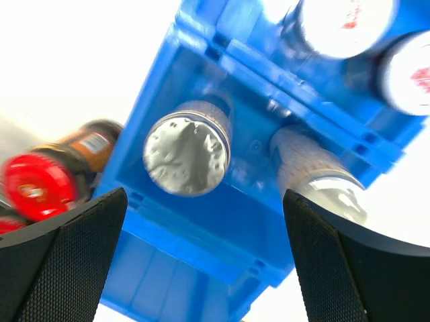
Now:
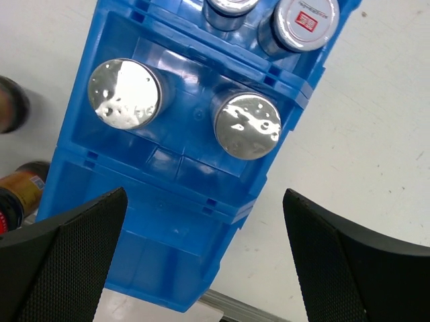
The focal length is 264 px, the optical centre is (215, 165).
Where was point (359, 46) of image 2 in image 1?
out of view
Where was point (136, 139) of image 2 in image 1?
hidden
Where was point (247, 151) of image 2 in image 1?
hidden
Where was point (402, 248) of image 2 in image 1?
on the gripper
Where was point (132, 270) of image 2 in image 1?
[161, 299]
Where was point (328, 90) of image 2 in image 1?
[415, 141]
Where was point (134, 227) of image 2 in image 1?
[166, 246]
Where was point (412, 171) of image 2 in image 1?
out of view
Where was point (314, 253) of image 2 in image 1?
on the gripper
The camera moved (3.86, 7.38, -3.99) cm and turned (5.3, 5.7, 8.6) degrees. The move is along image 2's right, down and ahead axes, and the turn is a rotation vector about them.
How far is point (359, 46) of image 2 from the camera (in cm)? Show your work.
In image 1: out of view, so can't triangulate
Depth by eye ≈ 35.2 cm
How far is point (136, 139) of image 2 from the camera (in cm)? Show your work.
In image 1: hidden, so can't triangulate
Depth by eye ≈ 36.0 cm
